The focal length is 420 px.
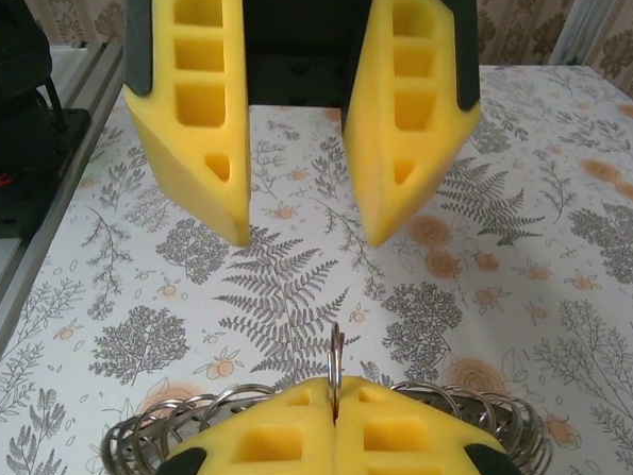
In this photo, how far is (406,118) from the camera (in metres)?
0.104

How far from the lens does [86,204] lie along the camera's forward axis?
1.250 feet

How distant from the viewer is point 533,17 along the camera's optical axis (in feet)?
2.238

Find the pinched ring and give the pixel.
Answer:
(335, 358)

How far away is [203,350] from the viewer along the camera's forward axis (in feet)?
0.927

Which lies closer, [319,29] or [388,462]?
[388,462]

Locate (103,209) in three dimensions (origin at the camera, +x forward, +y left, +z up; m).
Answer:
(0.377, 0.191, 0.025)

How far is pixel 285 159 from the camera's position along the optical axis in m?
0.442

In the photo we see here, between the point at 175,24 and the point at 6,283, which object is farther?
the point at 6,283

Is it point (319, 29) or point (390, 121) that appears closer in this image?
point (390, 121)

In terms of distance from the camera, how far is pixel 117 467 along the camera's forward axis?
205 millimetres

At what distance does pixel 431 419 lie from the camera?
0.228ft

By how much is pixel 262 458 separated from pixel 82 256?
12.64 inches

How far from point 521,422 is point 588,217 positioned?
0.245m

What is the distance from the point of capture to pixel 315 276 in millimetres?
331

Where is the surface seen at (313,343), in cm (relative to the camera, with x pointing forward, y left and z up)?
(28.9, 0.2, -7.4)

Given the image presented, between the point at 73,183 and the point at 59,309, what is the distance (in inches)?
6.07

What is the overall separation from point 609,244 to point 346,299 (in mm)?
252
